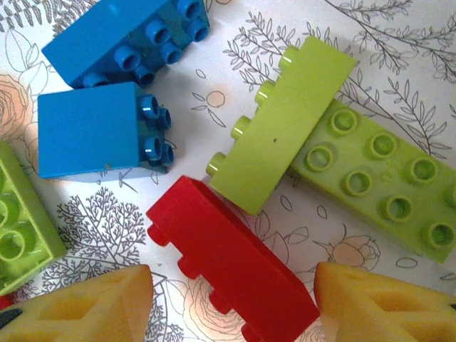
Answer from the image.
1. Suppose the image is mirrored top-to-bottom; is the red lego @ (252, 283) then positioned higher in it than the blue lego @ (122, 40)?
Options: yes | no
yes
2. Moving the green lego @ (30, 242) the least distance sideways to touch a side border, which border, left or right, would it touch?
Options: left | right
left
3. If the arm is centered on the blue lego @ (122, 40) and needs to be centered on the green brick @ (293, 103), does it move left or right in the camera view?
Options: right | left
right
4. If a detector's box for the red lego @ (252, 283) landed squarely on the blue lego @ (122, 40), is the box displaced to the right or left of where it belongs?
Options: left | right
left
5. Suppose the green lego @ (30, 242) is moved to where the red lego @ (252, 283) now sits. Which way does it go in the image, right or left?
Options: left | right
right
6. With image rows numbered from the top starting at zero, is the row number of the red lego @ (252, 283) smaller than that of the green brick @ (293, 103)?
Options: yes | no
no
